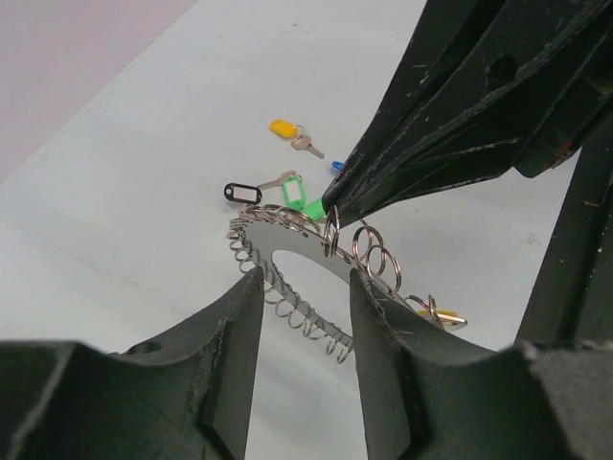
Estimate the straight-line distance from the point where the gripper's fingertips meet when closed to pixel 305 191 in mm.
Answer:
320

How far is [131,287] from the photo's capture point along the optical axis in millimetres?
432

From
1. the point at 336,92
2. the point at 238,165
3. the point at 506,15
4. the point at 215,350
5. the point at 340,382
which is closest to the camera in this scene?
the point at 215,350

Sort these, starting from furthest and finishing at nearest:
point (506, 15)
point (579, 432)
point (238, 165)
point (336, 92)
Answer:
point (336, 92)
point (238, 165)
point (506, 15)
point (579, 432)

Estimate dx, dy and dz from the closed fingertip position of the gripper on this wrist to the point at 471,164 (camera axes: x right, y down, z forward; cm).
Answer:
(7.1, -4.7, 0.9)

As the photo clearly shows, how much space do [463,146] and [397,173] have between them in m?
0.026

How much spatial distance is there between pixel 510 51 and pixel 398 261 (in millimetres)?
309

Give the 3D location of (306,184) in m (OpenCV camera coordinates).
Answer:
(-0.004, -0.060, 0.466)

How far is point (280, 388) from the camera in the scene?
35.3cm

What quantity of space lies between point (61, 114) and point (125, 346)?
40.5 centimetres

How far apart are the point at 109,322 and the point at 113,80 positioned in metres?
0.430

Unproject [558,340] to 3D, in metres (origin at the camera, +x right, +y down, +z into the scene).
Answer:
(0.231, 0.100, 0.343)

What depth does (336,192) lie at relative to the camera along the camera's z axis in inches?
6.00

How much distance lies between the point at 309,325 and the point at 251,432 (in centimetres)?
11.0

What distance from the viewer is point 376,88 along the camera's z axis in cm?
53.0

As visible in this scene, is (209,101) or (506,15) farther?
(209,101)

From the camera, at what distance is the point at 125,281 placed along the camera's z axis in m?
0.437

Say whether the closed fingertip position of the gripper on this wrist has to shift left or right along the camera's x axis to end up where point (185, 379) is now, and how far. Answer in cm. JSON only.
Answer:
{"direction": "left", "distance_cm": 1.7}

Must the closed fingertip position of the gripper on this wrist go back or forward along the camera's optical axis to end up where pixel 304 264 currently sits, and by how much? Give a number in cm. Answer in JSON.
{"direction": "forward", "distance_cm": 26.4}

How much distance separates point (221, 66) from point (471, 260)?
48.4 cm

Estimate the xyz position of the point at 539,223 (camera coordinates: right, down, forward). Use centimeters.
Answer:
(24.7, -1.0, 39.9)

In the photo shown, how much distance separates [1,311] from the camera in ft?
1.449

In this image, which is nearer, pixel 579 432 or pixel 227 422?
pixel 579 432

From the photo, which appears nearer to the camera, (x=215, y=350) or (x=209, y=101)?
(x=215, y=350)

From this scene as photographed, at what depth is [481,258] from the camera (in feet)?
1.276

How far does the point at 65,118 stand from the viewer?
0.586m

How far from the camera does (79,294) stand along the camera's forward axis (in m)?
0.438
